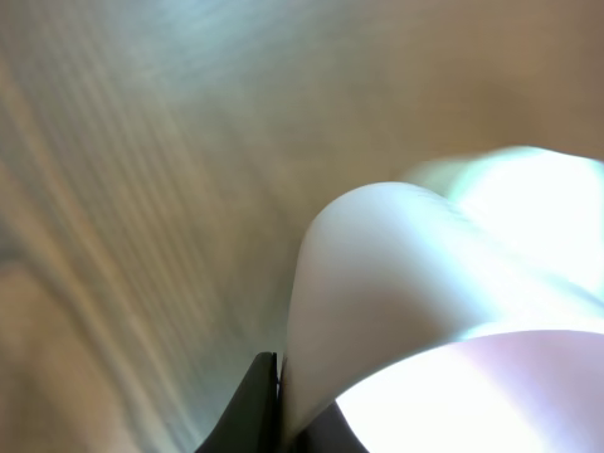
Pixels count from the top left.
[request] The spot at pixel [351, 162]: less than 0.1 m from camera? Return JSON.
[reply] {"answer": false}
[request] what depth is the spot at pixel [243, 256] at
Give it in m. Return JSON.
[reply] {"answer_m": 0.24}
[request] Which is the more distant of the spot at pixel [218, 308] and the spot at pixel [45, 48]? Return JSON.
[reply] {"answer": "spot at pixel [218, 308]"}
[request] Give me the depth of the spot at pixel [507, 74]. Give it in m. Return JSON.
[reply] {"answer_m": 0.24}
